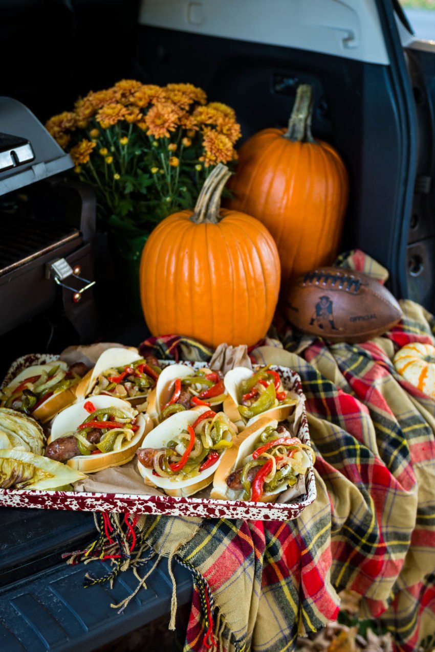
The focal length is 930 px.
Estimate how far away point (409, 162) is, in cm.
195.8
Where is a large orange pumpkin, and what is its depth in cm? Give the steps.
Pixel: (292, 190)
Edges: (299, 87), (306, 270)
Apparent size = √((306 - 299)² + (270 - 87)²) = 183 px
Physical size ≈ 39.6 cm
Distance from the camera = focal length × physical size / apparent size = 930 × 39.6 / 183 = 201.2 cm
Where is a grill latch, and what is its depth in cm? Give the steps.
Pixel: (64, 274)
Edges: (47, 263), (85, 291)
Apparent size = √((85 - 47)² + (291 - 263)²) = 47 px
Physical size ≈ 8.4 cm
Distance from the camera = focal length × physical size / apparent size = 930 × 8.4 / 47 = 166.2 cm
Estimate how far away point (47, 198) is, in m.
1.773
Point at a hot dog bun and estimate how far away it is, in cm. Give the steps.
Pixel: (102, 458)
Edges: (52, 429), (142, 439)
Apparent size = √((142 - 52)² + (439 - 429)²) = 91 px
Physical size ≈ 14.6 cm
Distance from the camera = focal length × physical size / apparent size = 930 × 14.6 / 91 = 149.2 cm
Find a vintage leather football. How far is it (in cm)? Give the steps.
Pixel: (341, 305)
Edges: (286, 298), (401, 313)
Apparent size = √((401 - 286)² + (313 - 298)²) = 116 px
Physical size ≈ 23.2 cm
Distance from the camera = focal length × physical size / apparent size = 930 × 23.2 / 116 = 186.0 cm
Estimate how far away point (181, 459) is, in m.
1.446
